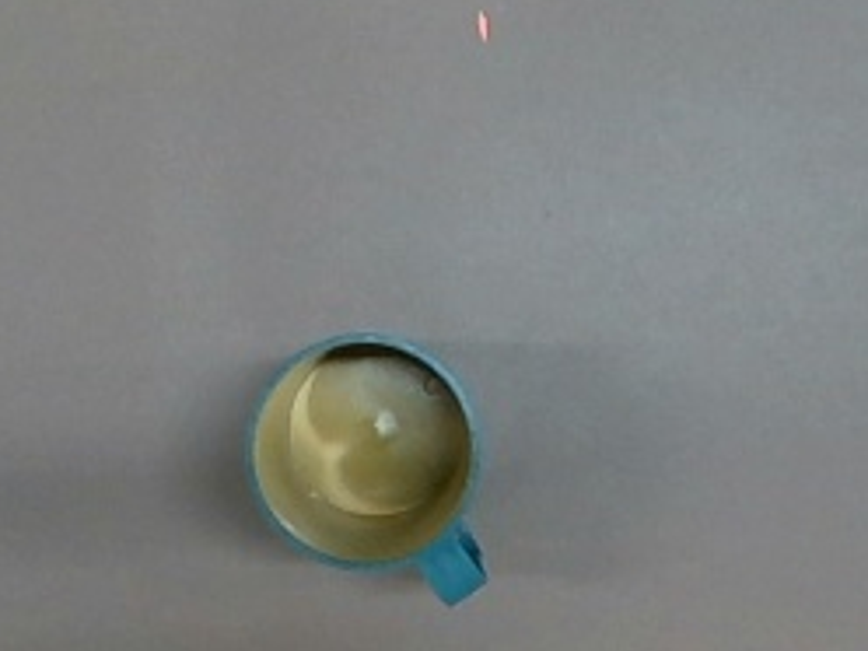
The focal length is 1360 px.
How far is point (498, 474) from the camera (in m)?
0.569
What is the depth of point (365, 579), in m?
0.572
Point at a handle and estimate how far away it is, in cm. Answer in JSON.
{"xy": [449, 561], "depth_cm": 53.1}
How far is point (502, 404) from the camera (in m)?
0.566
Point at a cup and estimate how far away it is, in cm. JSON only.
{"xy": [365, 428], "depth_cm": 56.3}
